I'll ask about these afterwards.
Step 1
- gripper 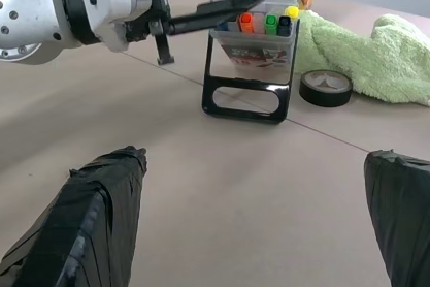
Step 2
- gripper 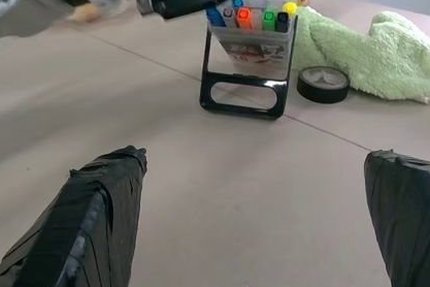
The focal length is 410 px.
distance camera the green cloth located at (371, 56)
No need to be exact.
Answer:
38 centimeters
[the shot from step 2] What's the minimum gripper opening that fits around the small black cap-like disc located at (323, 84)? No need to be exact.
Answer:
5 centimeters
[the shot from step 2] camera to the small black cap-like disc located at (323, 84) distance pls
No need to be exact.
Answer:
37 centimeters
